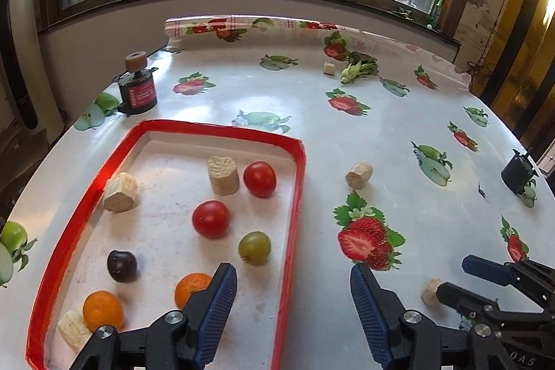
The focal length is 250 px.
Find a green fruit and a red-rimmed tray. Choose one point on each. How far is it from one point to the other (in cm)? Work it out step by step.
Green fruit: pixel (254, 247), depth ≈ 19.3 cm
Red-rimmed tray: pixel (295, 221), depth ≈ 20.8 cm
Gap across the image ≈ 3.8 cm
Depth gap = 20.8 - 19.3 = 1.5 cm
Total distance = sqrt(gap across the image^2 + depth gap^2) = sqrt(3.8^2 + 1.5^2) = 4.1 cm
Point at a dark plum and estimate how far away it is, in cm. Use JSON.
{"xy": [121, 266], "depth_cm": 16.1}
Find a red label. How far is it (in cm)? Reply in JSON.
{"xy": [136, 88], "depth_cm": 28.4}
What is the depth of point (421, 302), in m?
0.204
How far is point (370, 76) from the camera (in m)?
0.507
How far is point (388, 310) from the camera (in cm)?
8.1
